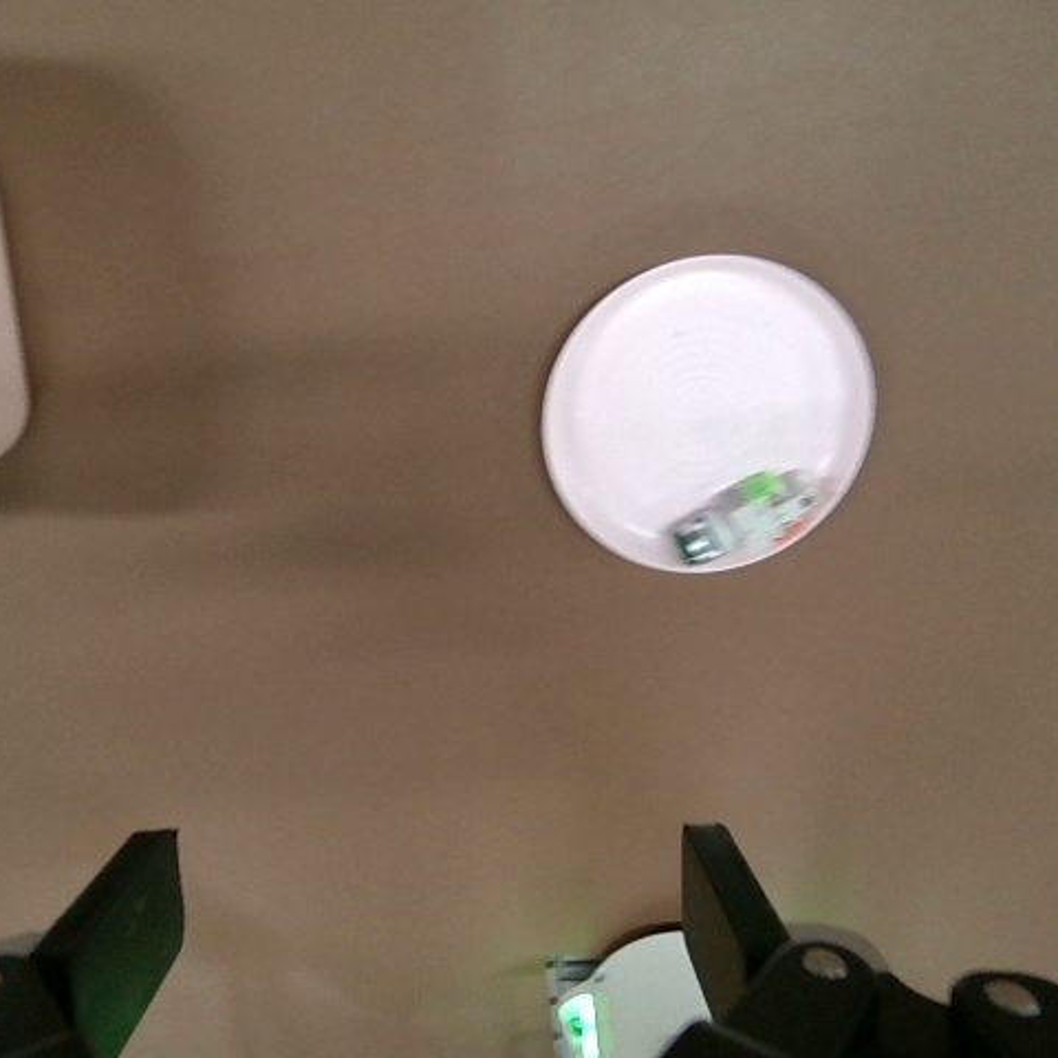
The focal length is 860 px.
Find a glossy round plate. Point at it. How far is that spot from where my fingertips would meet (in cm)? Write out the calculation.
Where the fingertips would meet: at (431, 843), depth ≈ 16.4 cm
Glossy round plate: at (715, 373), depth ≈ 49.1 cm
Forward = object depth - fingertip depth = 49.1 - 16.4 = 32.7 cm
Right of the fingertips ≈ 14.2 cm
Down from the fingertips ≈ -15.1 cm
Total distance = sqrt(forward^2 + right^2 + down^2) = sqrt(32.7^2 + 14.2^2 + (-15.1)^2) = 38.7 cm
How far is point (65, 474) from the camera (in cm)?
53.5
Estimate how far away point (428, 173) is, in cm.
46.3
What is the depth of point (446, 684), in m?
0.576
